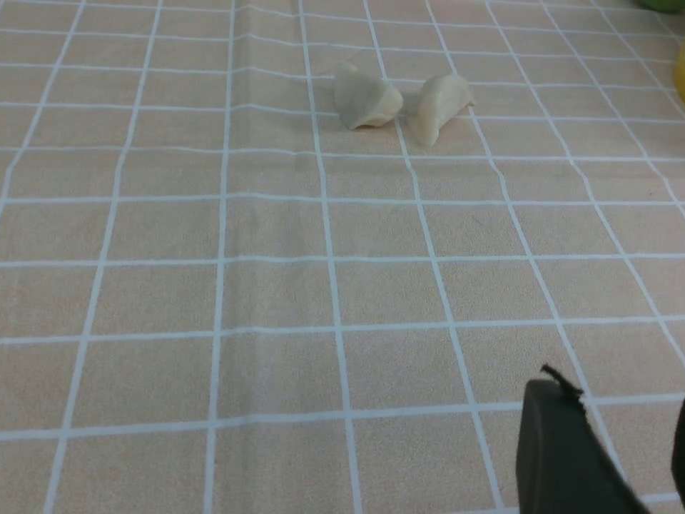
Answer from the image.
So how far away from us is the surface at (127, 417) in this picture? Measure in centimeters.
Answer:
22.7 cm
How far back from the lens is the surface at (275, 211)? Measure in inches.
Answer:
12.1 in
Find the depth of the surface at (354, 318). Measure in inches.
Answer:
10.5 in
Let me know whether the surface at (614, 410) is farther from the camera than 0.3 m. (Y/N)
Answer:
N
